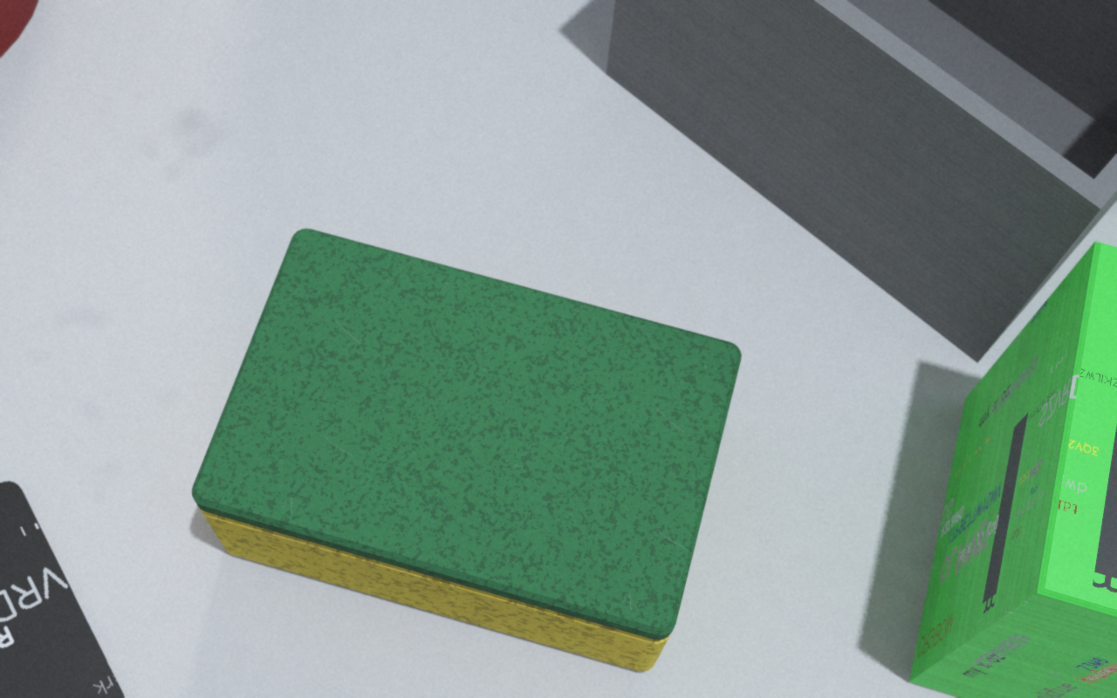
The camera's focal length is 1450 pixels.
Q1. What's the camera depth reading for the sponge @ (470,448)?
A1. 261 millimetres

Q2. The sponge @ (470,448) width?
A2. 88 millimetres

